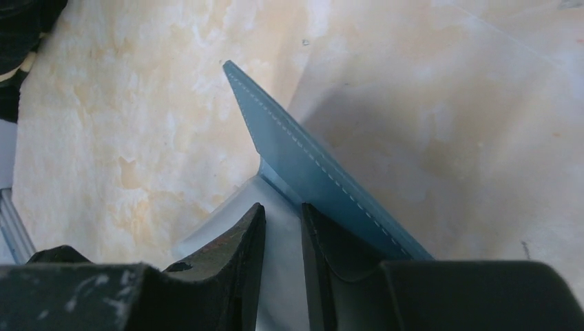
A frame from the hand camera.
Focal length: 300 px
How far away does the spot at pixel (321,63) sit from the point where this was shot (cm)? Roughly is fine.
Approximately 15 centimeters

Is distance camera to the spot at pixel (279,147) smaller than 30 centimeters? (yes/no)
Yes

Verify: the spot at pixel (257,36) has smaller depth from the camera than the spot at pixel (374,154). (yes/no)
No

What distance separates the spot at pixel (381,201) from the camera (cm)? Roughly is fine.
Approximately 13 centimeters

